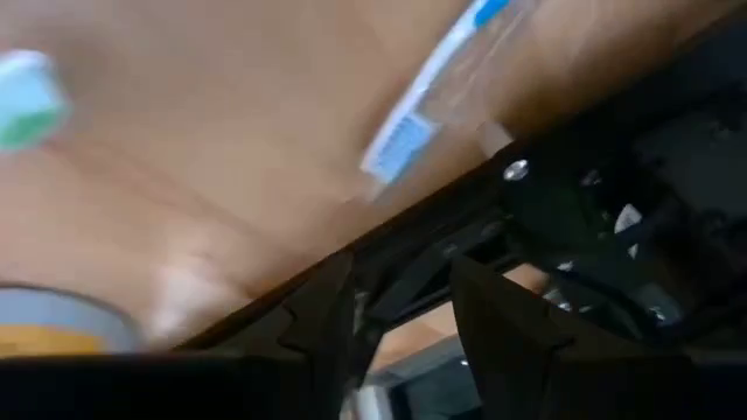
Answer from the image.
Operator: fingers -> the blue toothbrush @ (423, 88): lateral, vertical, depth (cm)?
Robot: right by 0.9, then up by 4.8, then forward by 5.1
